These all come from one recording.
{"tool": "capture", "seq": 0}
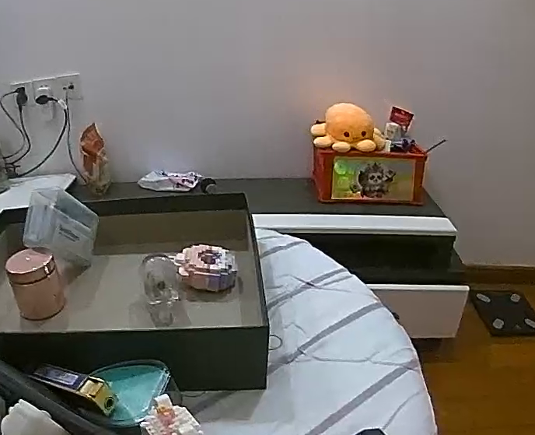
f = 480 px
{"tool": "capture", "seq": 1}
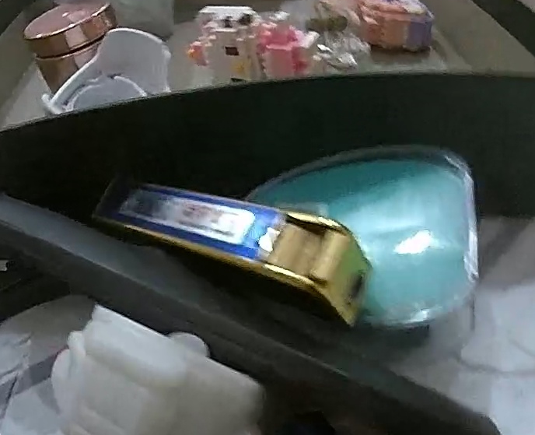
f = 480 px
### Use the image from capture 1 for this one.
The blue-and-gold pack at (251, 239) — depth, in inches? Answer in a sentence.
That's 4.0 in.

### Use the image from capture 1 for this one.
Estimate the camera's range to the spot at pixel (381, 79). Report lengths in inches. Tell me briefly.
4.9 in or so.

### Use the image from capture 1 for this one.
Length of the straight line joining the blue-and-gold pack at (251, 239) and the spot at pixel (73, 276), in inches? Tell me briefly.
Best guess: 1.6 in.

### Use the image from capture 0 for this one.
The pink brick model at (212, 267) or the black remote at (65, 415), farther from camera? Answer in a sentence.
I'd go with the pink brick model.

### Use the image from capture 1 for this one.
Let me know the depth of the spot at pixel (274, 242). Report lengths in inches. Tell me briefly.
Maybe 3.9 in.

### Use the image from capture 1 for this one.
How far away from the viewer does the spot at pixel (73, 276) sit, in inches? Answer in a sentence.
The depth is 4.0 in.

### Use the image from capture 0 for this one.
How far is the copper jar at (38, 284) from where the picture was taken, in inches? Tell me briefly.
Roughly 14.9 in from the viewpoint.

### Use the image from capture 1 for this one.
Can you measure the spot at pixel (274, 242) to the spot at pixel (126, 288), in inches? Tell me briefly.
Around 1.3 in, point to point.

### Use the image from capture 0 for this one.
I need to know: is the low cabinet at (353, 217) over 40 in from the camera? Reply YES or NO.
YES

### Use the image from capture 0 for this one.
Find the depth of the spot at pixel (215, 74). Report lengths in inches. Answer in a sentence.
It's 57.7 in away.

